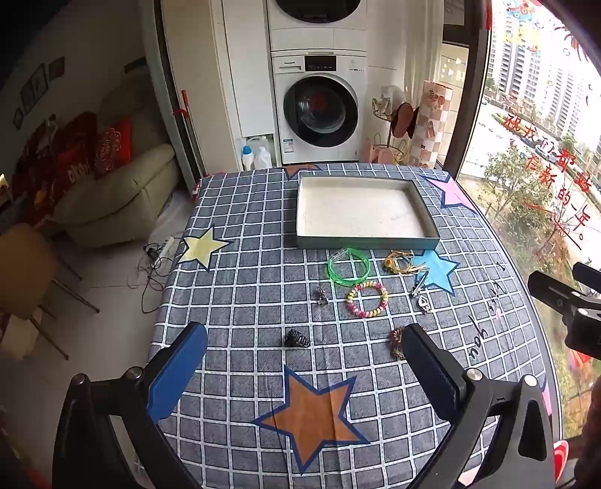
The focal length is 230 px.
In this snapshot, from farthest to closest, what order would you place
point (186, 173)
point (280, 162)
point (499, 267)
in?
point (280, 162)
point (186, 173)
point (499, 267)

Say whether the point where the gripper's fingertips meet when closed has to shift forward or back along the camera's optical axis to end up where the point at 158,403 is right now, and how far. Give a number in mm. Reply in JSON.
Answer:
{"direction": "back", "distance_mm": 72}

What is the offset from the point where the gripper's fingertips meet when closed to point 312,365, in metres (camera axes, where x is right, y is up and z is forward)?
(0.014, -0.122, 0.181)

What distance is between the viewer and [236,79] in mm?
1110

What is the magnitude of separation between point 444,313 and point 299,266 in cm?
27.8

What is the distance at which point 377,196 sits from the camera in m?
0.540

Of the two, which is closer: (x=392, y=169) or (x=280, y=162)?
(x=392, y=169)

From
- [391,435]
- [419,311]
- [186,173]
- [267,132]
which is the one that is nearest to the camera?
[391,435]

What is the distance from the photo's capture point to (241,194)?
572 mm

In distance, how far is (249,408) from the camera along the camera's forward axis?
27.2cm

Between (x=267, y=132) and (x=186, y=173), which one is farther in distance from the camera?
(x=267, y=132)

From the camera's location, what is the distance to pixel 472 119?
87.4 centimetres

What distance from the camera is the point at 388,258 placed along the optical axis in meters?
0.419

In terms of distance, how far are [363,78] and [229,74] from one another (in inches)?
33.07

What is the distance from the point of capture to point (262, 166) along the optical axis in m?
1.451

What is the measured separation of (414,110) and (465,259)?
1142mm

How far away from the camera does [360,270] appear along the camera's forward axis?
41.2 centimetres

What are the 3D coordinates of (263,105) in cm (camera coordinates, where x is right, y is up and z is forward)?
(-26.4, 100.1, 128.5)

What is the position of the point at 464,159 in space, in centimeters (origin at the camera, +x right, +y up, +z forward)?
(99.3, 60.1, 108.2)

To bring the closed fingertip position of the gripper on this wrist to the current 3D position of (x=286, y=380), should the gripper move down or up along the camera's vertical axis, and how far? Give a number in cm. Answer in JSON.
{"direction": "down", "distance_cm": 14.1}

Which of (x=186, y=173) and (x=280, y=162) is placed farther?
(x=280, y=162)

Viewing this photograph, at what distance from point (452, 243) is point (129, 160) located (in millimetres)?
1738

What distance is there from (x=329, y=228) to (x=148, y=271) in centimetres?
115.3

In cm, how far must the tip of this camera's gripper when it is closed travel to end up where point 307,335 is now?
22.7

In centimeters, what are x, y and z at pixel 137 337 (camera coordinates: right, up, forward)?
(-82.1, -40.0, 88.6)

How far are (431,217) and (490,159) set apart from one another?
1.043 meters

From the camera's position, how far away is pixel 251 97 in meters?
1.228
